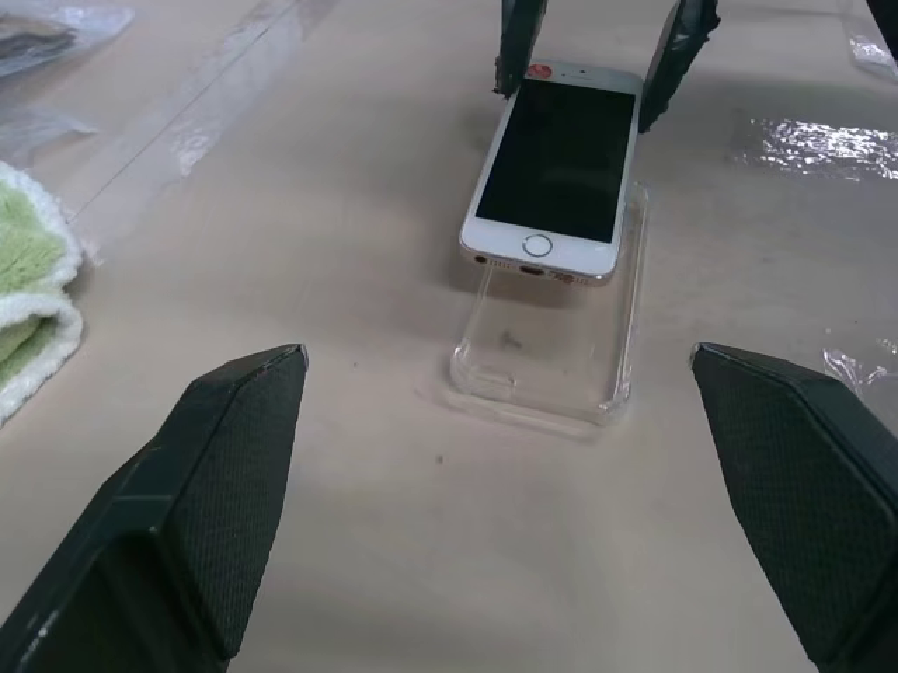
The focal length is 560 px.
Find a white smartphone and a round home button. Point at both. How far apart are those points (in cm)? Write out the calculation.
White smartphone: pixel (550, 196), depth ≈ 20.2 cm
Round home button: pixel (538, 246), depth ≈ 19.0 cm
Gap in the image plane ≈ 2.1 cm
Depth gap = 20.2 − 19.0 = 1.2 cm
Straight-line distance = √(gap in the image plane² + depth gap²) = √(2.1² + 1.2²) = 2.4 cm
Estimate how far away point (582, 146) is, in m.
0.217
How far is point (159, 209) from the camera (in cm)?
25.1
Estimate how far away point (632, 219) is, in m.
0.238
